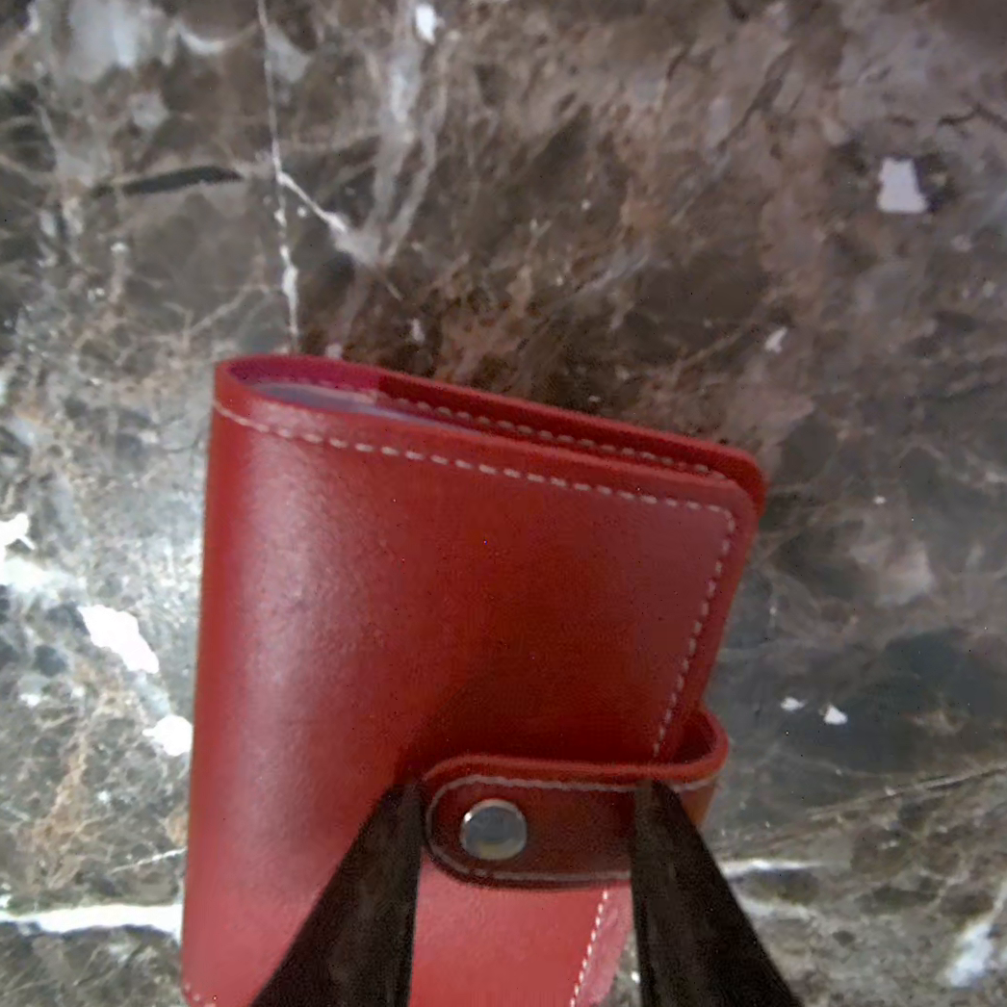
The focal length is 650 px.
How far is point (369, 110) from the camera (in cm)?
8.7
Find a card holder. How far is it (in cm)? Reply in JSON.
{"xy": [453, 572], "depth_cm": 8.1}
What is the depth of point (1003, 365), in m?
0.094
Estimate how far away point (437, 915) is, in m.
0.098
